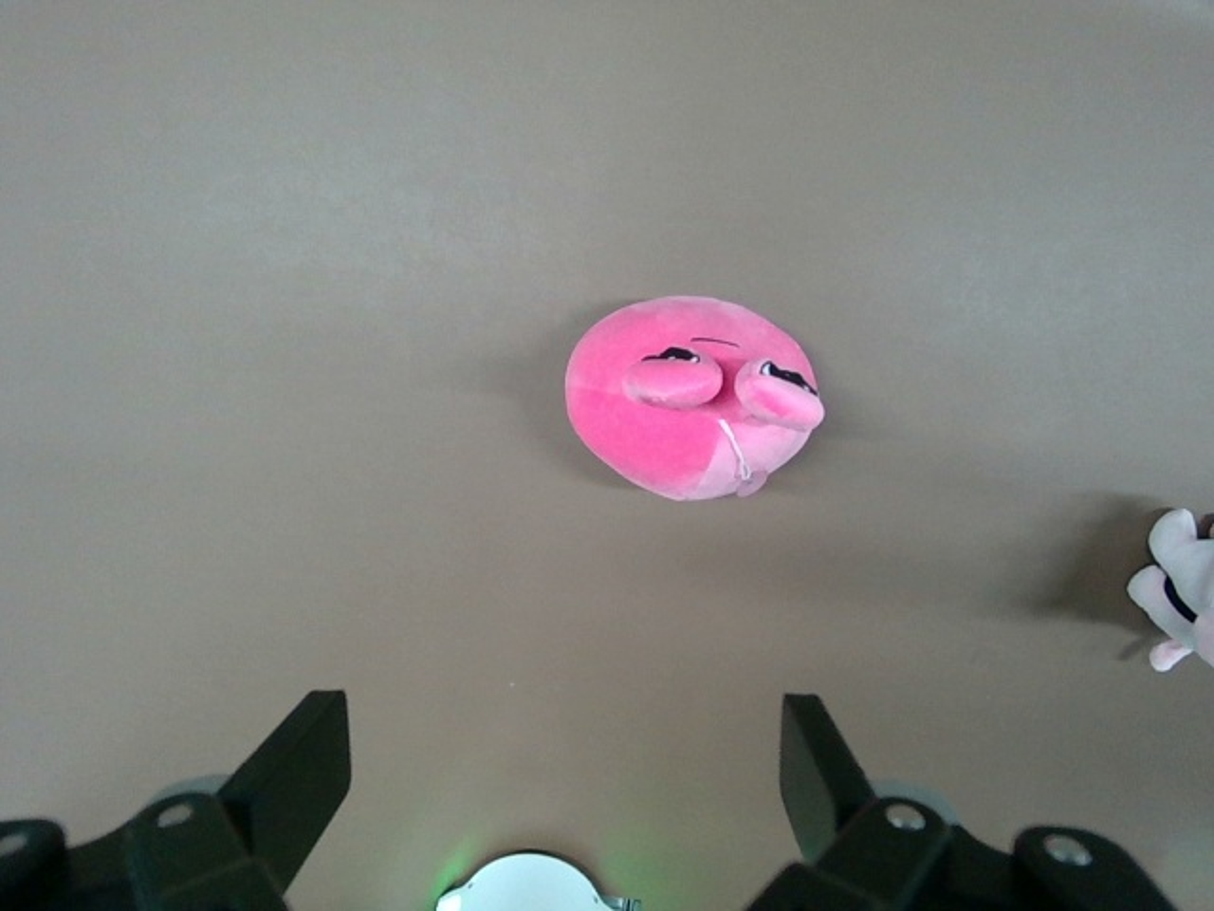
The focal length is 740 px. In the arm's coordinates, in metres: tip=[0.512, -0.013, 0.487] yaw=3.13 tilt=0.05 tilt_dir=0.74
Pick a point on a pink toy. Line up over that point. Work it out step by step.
Pink toy: at (693, 397)
Going straight down, the gripper lands at: (620, 469)
Offset right in the image: about 0.050 m
Offset up in the image: about 0.067 m
Image right, in the arm's axes = (cos(yaw), sin(yaw)) = (cos(3.13), sin(3.13)) = (-1.000, 0.012)
Image up, in the arm's axes = (-sin(yaw), cos(yaw)) = (-0.012, -1.000)
Move = offset right * image right + offset up * image up = 0.050 * (-1.000, 0.012) + 0.067 * (-0.012, -1.000) = (-0.051, -0.066) m
Target = tip + move = (0.512, -0.013) + (-0.051, -0.066) = (0.461, -0.079) m
Length of the move = sqrt((-0.051)^2 + (-0.066)^2) = 0.083 m
Lined up before the move (within 0.02 m)? 0.083 >= 0.02, so no
